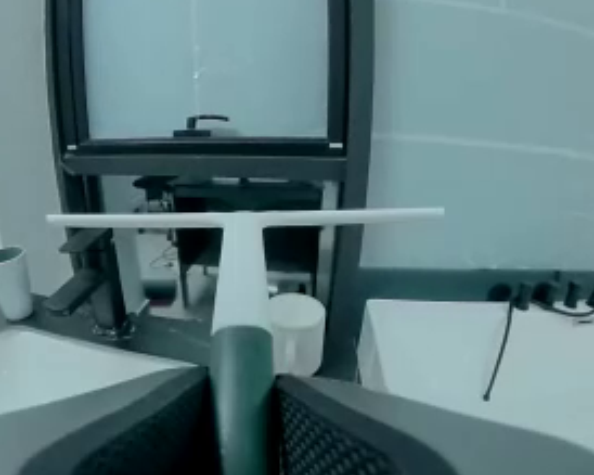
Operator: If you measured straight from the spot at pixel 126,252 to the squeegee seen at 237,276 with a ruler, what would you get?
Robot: 124.7 centimetres
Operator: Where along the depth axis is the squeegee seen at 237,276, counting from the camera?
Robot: 12.8 centimetres
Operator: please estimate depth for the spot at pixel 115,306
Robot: 47.1 centimetres
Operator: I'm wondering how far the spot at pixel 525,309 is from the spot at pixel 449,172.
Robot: 48.6 centimetres
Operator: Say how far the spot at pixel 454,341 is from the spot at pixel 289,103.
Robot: 85.1 centimetres
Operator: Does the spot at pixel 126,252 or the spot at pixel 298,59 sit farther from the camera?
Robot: the spot at pixel 126,252
